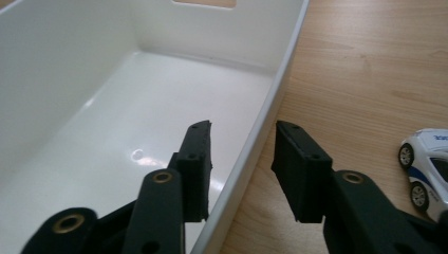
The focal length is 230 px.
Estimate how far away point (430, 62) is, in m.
0.204
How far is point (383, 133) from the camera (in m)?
0.172
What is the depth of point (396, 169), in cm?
15.6
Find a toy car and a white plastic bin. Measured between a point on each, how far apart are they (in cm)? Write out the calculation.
Toy car: at (424, 149), depth ~ 13.9 cm
White plastic bin: at (124, 70), depth ~ 25.4 cm
Difference in the image plane ~ 24.5 cm
Depth difference = 25.4 - 13.9 = 11.5 cm
Straight-line distance = sqrt(difference in the image plane**2 + depth difference**2) = sqrt(24.5**2 + 11.5**2) = 27.1 cm
